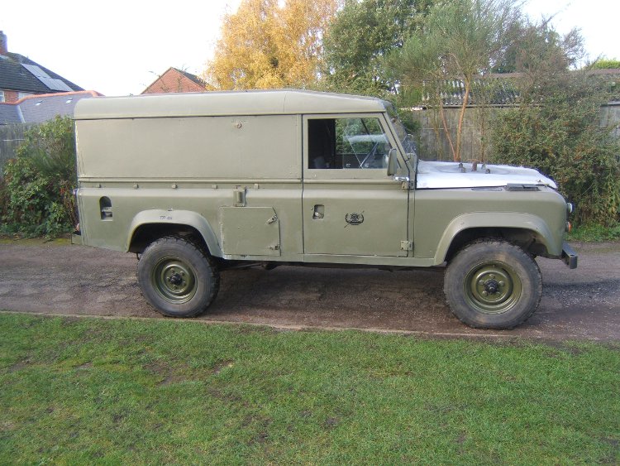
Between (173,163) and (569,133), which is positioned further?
(569,133)

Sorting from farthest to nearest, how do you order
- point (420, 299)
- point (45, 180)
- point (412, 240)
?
point (45, 180) → point (420, 299) → point (412, 240)

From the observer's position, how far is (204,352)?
477cm

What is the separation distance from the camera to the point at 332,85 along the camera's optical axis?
12094 mm

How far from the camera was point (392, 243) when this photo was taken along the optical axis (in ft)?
17.4

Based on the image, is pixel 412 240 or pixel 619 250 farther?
pixel 619 250

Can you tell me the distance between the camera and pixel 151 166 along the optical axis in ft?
18.6

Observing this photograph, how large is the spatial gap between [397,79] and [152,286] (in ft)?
24.5

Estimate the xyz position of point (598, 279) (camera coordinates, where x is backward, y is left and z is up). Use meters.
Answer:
(-6.97, -3.82, -0.61)

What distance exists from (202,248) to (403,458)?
11.2 ft

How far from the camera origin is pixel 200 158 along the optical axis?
5551 millimetres

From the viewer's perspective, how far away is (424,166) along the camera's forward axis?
5.99 m

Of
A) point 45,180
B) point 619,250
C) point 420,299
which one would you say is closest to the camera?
point 420,299

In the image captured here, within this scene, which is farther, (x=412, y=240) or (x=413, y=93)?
(x=413, y=93)

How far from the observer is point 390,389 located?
398 cm

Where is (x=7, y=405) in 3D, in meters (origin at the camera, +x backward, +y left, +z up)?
(-3.91, 2.25, -1.28)

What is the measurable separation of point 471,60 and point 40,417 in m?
8.80

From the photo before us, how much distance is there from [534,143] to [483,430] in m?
7.02

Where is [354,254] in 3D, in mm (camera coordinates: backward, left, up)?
(-5418, -456, -221)

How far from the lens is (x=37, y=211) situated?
424 inches

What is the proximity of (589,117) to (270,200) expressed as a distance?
23.0 ft

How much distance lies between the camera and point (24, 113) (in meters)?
23.6

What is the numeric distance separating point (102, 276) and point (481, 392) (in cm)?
568
